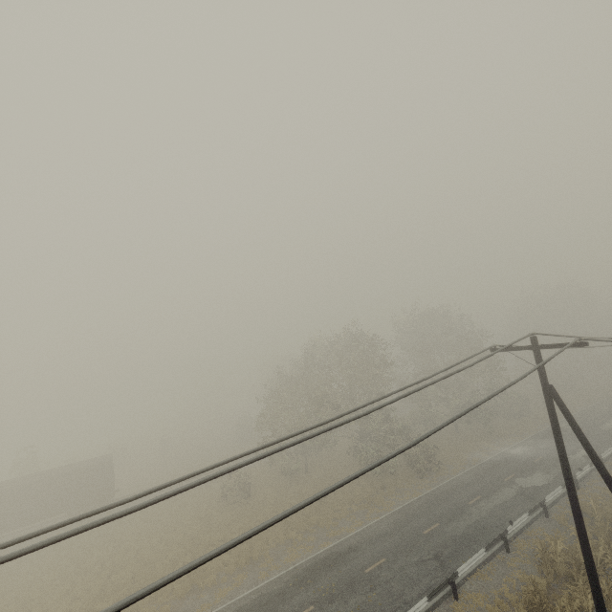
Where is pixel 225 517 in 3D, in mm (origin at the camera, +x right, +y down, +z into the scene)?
(-7010, 18375, 26547)

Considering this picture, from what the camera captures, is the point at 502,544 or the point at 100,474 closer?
the point at 502,544

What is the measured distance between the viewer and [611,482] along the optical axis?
8922 mm

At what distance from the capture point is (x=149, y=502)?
13.3 feet

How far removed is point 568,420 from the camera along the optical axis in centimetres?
973

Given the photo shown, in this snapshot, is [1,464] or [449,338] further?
[1,464]

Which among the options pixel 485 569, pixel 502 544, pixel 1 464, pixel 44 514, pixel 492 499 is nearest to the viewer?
pixel 485 569

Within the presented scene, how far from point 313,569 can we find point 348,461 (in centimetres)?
1715

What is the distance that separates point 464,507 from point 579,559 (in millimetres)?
6865

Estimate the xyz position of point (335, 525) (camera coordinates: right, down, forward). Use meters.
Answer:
(2.19, 16.46, 22.95)

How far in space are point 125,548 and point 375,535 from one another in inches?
748

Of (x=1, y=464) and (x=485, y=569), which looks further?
(x=1, y=464)

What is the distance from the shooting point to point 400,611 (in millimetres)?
14609

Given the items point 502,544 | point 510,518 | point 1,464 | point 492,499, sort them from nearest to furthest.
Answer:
point 502,544 < point 510,518 < point 492,499 < point 1,464

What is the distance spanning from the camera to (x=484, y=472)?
27312 millimetres

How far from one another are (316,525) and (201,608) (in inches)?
369

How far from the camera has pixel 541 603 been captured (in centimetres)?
1295

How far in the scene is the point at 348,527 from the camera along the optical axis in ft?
74.0

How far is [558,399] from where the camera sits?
9.96 metres
